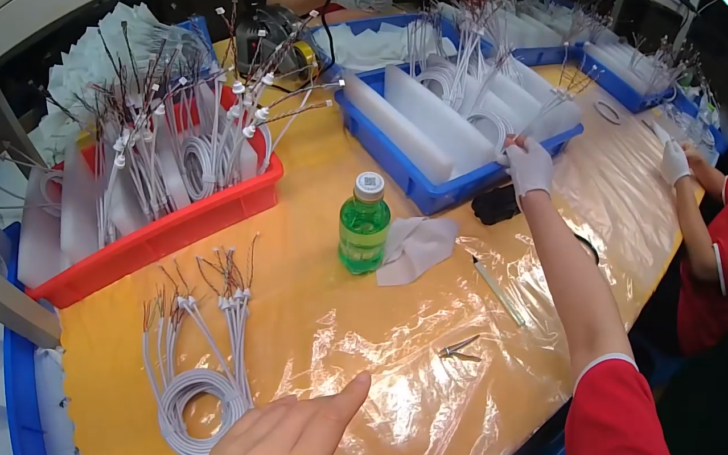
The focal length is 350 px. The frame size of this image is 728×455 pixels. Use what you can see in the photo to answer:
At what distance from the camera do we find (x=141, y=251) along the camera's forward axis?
16.45 inches

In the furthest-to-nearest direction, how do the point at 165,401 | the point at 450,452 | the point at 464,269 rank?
the point at 464,269
the point at 450,452
the point at 165,401

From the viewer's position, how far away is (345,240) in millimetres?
413

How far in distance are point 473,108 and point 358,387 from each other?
0.51 meters

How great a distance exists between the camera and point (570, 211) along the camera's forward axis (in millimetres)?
557

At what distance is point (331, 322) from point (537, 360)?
0.28m

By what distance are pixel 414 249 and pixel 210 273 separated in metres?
0.28

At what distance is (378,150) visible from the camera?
1.803ft

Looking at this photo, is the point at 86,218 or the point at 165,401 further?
the point at 86,218

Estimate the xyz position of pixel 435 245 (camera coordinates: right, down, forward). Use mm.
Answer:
(98, 24, 476)

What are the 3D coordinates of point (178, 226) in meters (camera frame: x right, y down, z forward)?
(-0.248, -0.004, 0.425)

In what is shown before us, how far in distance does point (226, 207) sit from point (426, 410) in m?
0.37

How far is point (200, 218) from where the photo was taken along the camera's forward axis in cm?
44.3

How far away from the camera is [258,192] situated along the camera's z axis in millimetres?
475

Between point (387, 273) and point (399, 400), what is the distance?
0.17 meters

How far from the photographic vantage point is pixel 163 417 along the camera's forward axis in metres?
0.28

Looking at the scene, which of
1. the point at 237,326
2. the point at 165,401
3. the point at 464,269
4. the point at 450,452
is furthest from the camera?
the point at 464,269

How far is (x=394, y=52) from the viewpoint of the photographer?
801mm

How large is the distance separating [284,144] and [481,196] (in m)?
0.35

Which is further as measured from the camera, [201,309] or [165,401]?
[201,309]

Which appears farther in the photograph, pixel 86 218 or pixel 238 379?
pixel 86 218

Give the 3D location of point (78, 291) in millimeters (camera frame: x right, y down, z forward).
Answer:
(-413, 87, 381)

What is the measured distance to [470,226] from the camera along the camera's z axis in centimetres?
52.1
